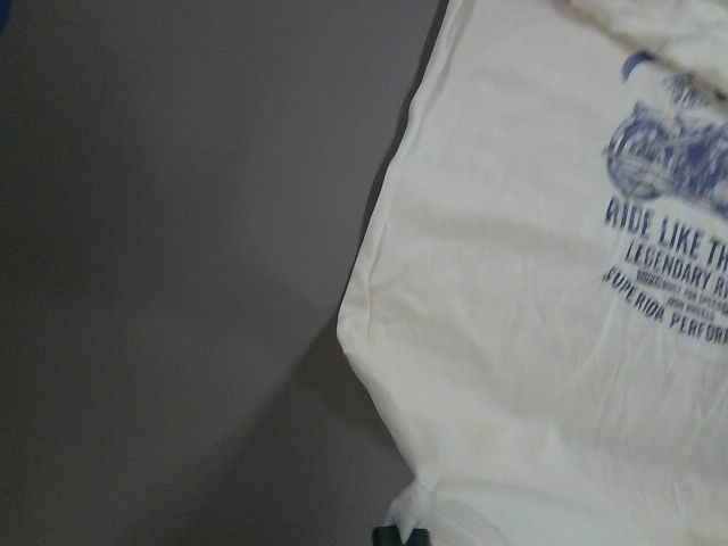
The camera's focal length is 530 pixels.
Now determine: pixel (497,23) or pixel (8,208), which is farther from the camera? Tell me briefly.
The more distant is pixel (497,23).
What depth does the camera see pixel (304,74) at? Tell me briefly.
Estimated at 27.8 cm.
Where along the depth axis is pixel (31,232), counting from the camera? Tell me briefly.
24.6 cm, roughly.
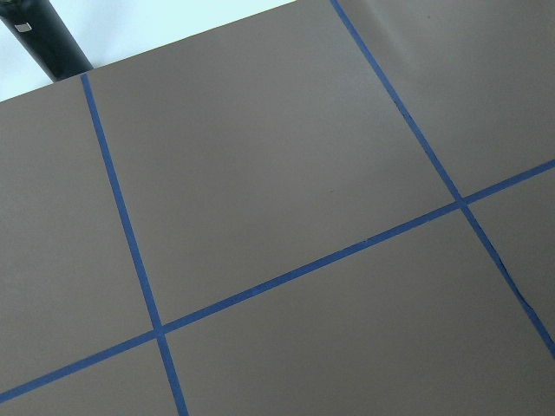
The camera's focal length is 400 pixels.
What depth does the camera see pixel (346,135) at? Tell me briefly.
Estimated at 54.9 cm.
Where along the depth axis is pixel (434,55), counting from the camera? Tell me briefly.
59.2 cm, roughly.
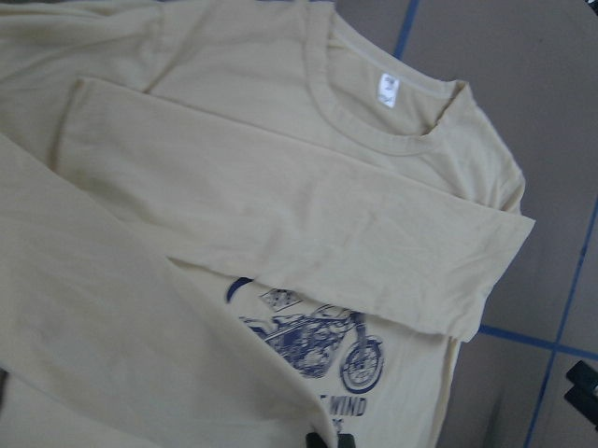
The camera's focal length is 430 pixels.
What depth does the camera see pixel (483,186) at? Tell me briefly.
Estimated at 45.2 cm.
Where along the depth axis is pixel (54,395), counting from the camera? Tell me briefly.
21.2 cm, roughly.
